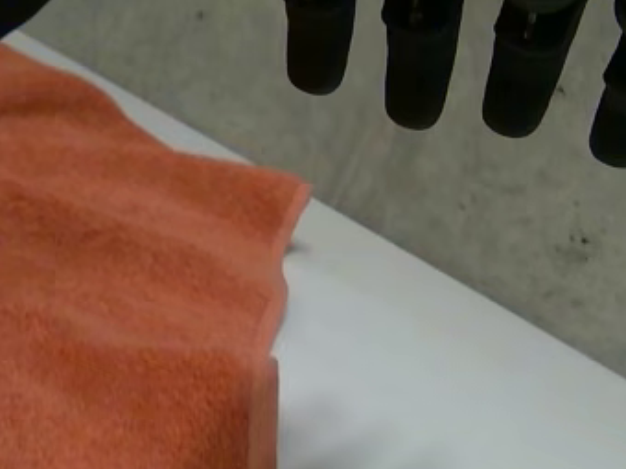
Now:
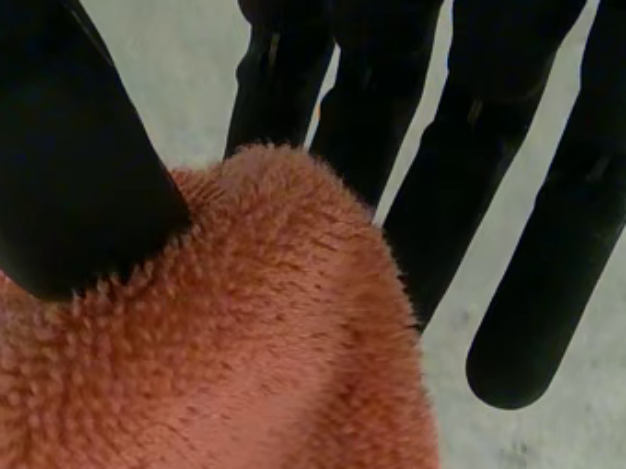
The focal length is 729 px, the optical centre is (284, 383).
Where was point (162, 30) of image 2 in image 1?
out of view
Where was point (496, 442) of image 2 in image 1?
[548, 238]
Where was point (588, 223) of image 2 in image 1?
moved
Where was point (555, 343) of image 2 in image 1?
moved
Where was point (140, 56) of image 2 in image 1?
out of view
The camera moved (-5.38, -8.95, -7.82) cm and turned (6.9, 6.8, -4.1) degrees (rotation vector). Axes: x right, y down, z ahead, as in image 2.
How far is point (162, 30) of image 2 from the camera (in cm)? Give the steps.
Match in image 1: out of view, so can't triangulate
Depth ≈ 80.4 cm
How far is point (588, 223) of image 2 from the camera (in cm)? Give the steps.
Match in image 1: it moved, so can't triangulate
Depth ≈ 11.8 cm
